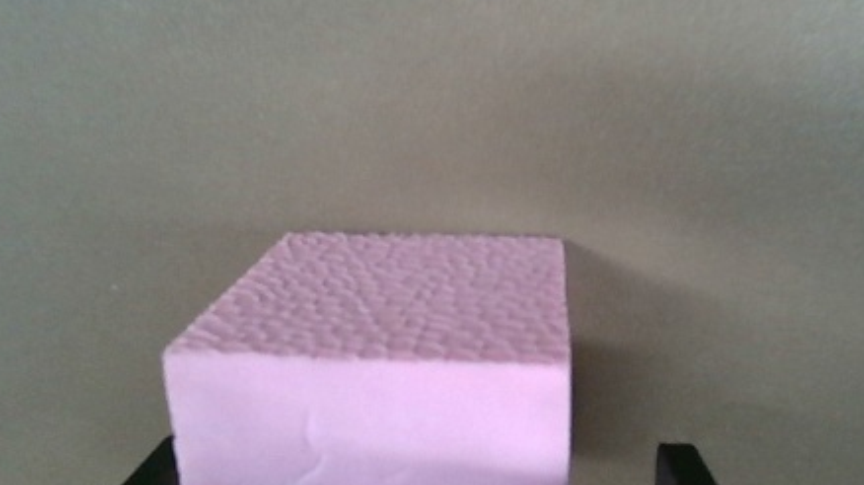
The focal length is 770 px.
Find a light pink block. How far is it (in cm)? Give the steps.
Pixel: (369, 395)
Edge pixels: (176, 445), (569, 445)
Apparent span = 569 − 176 = 393 px
Physical span ≈ 5.7 cm
Depth = focal length × physical span / apparent span = 770 × 5.7 / 393 = 11.2 cm
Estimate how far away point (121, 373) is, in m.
0.178
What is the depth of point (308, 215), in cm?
16.5
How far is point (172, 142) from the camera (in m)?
0.163
